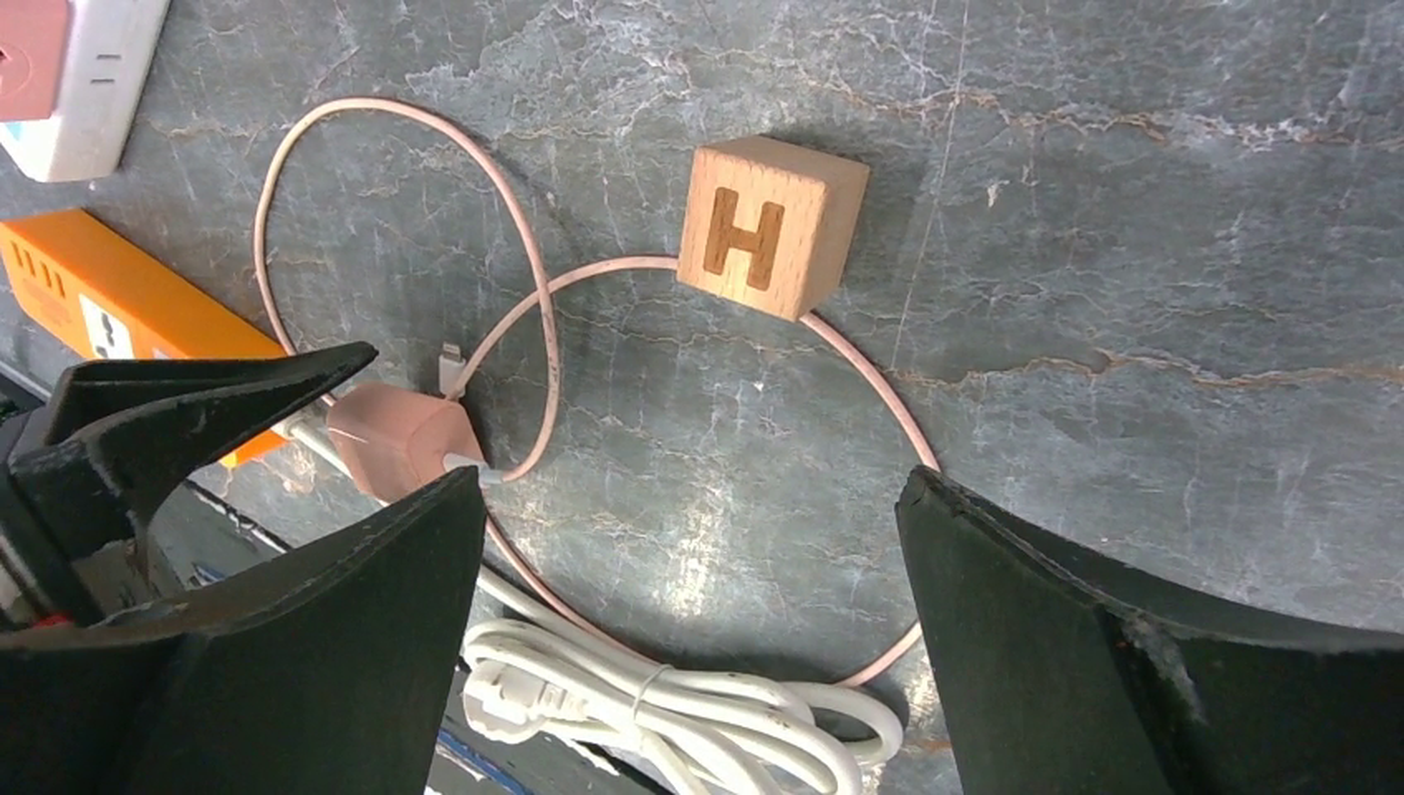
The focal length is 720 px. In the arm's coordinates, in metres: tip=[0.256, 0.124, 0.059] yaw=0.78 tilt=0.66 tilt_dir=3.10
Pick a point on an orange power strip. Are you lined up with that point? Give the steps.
Orange power strip: at (100, 293)
Going straight down, the gripper lands at: (786, 390)
Gap right in the picture ≈ -0.293 m
Gap up in the picture ≈ -0.005 m (as if seen from straight overhead; perspective puts the point's pixel above the landing spot)
Picture right, in the arm's axes = (cos(yaw), sin(yaw)) = (cos(0.78), sin(0.78)) = (0.711, 0.703)
Picture up, in the arm's axes = (-sin(yaw), cos(yaw)) = (-0.703, 0.711)
Move = gap right * picture right + gap up * picture up = -0.293 * (0.711, 0.703) + (-0.005) * (-0.703, 0.711) = (-0.205, -0.210) m
Goal = tip + move = (0.256, 0.124) + (-0.205, -0.210) = (0.051, -0.086) m
Length of the move = sqrt((-0.205)^2 + (-0.210)^2) = 0.293 m
Lined up (within 0.02 m)? 0.293 >= 0.02, so no
